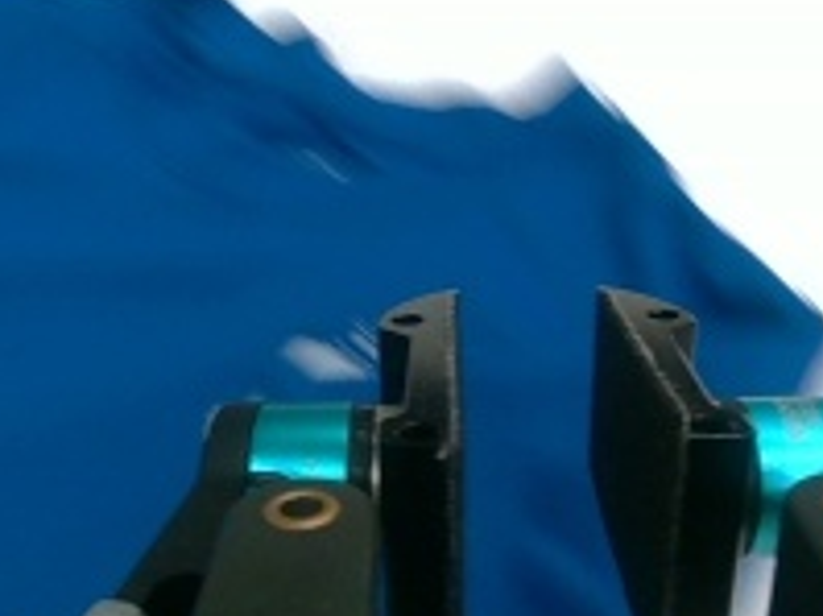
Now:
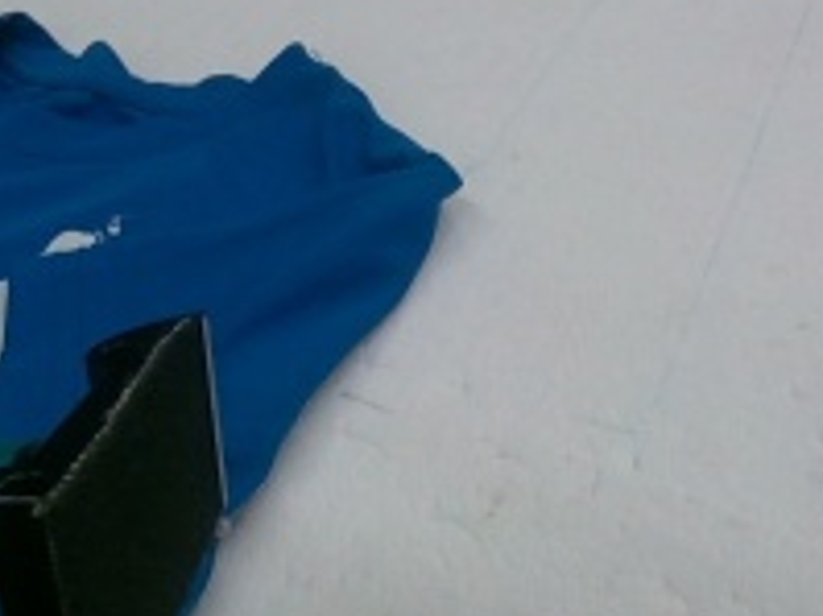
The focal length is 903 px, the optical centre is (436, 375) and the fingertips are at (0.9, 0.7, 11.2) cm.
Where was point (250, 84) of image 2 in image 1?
[520, 128]
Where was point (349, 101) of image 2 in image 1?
[662, 183]
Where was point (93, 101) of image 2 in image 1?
[307, 123]
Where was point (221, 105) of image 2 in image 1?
[482, 153]
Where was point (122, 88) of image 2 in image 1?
[340, 106]
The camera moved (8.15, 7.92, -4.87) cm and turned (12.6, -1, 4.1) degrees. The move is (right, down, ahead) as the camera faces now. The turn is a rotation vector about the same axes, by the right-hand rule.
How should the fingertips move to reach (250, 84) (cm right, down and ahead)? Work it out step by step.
Same point in image 1: (520, 128)
Lens distortion: small
Corrected for the turn = (520, 128) rotated by (-12.6, 1, -4.1) degrees = (522, 326)
Parallax in x = 522 - 250 = 272 px
Pixels from centre = 522 - 436 = 86 px
Depth = (focal length * move right - pixels from centre * move ahead) / parallax = (903 * 8.15 - 86 * (-4.87)) / 272 = (7359.45 - (-418.82)) / 272 = 7778.27 / 272 = 28.6 cm
Right of the camera = (x - centre x) * depth / focal length = (250 - 436) * 28.6 / 903 = -5.9 cm
Down from the camera = (y - centre y) * depth / focal length = (84 - 375) * 28.6 / 903 = -9.2 cm
From the fingertips = (right, down, depth) - fingertips = (-5.9, -9.2, 28.6) - (0.9, 0.7, 11.2) = (-6.8, -9.9, 17.4) cm
Is that point where the fingertips would close? no
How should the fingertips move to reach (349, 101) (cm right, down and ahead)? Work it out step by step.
Same point in image 1: (662, 183)
Lens distortion: small
Corrected for the turn = (662, 183) rotated by (-12.6, 1, -4.1) degrees = (666, 368)
Parallax in x = 666 - 349 = 317 px
Pixels from centre = 666 - 436 = 230 px
Depth = (focal length * move right - pixels from centre * move ahead) / parallax = (903 * 8.15 - 230 * (-4.87)) / 317 = (7359.45 - (-1120.1)) / 317 = 8479.55 / 317 = 26.7 cm
Right of the camera = (x - centre x) * depth / focal length = (349 - 436) * 26.7 / 903 = -2.6 cm
Down from the camera = (y - centre y) * depth / focal length = (101 - 375) * 26.7 / 903 = -8.1 cm
From the fingertips = (right, down, depth) - fingertips = (-2.6, -8.1, 26.7) - (0.9, 0.7, 11.2) = (-3.5, -8.8, 15.5) cm
Is that point where the fingertips would close? no
